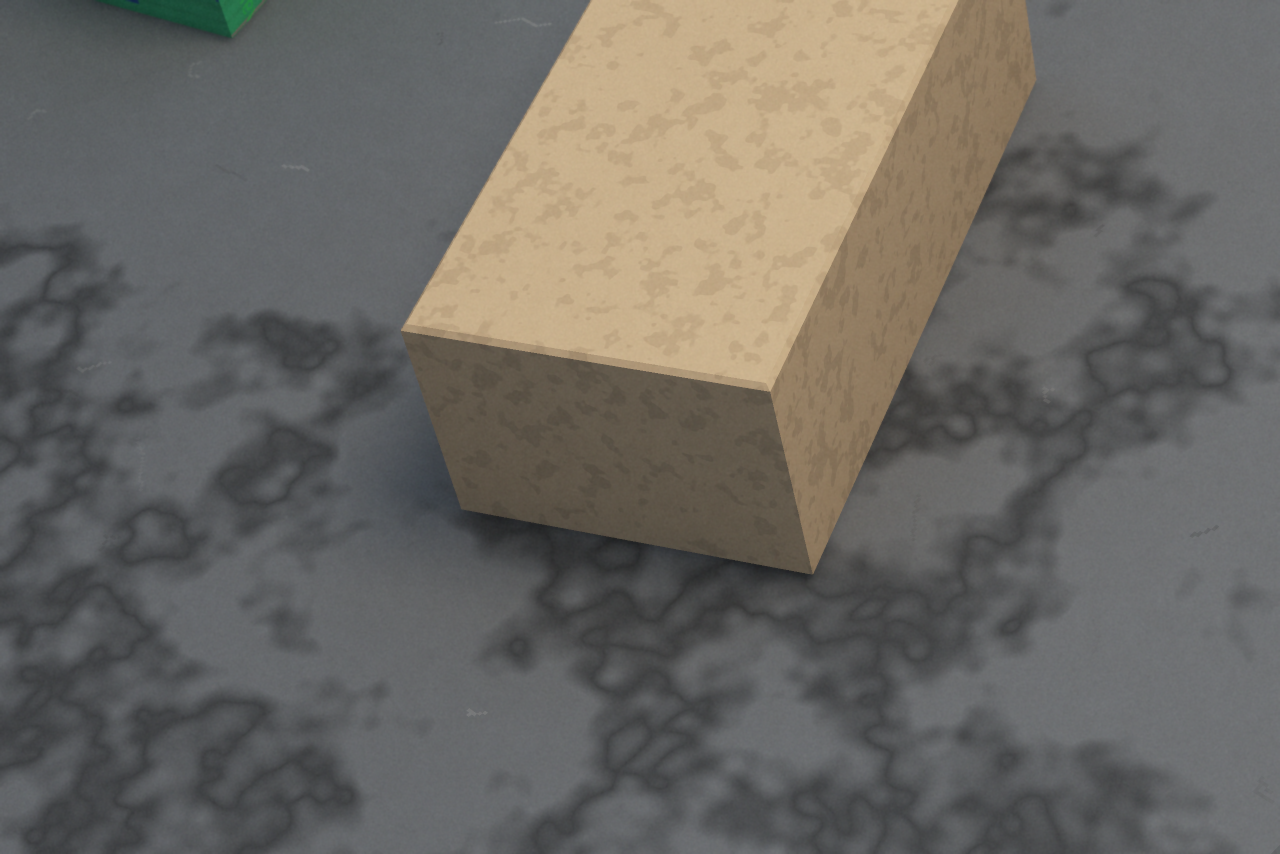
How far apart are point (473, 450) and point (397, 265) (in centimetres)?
6.4

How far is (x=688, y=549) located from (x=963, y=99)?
85 mm

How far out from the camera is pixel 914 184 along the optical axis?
0.527 meters

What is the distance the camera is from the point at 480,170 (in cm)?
58.8

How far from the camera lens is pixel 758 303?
1.622ft

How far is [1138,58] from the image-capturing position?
57.6cm

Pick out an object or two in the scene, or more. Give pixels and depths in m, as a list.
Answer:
- box [713, 263]: 0.502 m

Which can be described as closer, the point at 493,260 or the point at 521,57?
the point at 493,260

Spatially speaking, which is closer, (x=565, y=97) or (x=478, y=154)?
(x=565, y=97)

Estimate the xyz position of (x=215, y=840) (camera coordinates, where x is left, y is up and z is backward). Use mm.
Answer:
(62, -60, -500)

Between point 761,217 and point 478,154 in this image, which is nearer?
point 761,217

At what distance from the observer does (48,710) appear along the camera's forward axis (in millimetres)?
523

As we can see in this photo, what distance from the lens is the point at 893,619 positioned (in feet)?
1.655

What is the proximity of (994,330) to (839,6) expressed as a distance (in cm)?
5.6

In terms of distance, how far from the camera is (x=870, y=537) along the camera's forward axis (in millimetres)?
516

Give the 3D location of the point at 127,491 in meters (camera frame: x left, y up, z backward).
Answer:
(0.082, -0.010, -0.552)

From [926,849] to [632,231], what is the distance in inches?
4.01

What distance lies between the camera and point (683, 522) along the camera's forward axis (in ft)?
1.688
